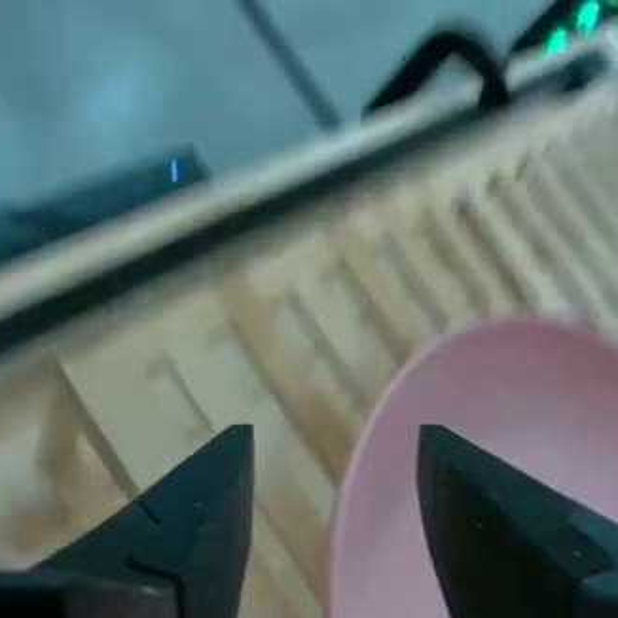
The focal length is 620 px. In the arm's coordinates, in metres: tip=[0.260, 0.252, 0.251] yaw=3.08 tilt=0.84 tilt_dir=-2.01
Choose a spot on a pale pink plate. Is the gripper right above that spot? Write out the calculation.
Pale pink plate: at (522, 381)
Going straight down, the gripper lands at: (204, 523)
Gap right in the image ≈ 0.114 m
Gap up in the image ≈ 0.055 m
Image right, in the arm's axes = (cos(yaw), sin(yaw)) = (cos(3.08), sin(3.08)) = (-0.998, 0.062)
Image up, in the arm's axes = (-sin(yaw), cos(yaw)) = (-0.062, -0.998)
Move = gap right · image right + gap up · image up = 0.114 · (-0.998, 0.062) + 0.055 · (-0.062, -0.998) = (-0.117, -0.048) m
New position = tip + move = (0.260, 0.252) + (-0.117, -0.048) = (0.143, 0.204) m
Distance to move = √((-0.117)² + (-0.048)²) = 0.126 m
Lined up (within 0.02 m)? 0.126 ≥ 0.02, so no
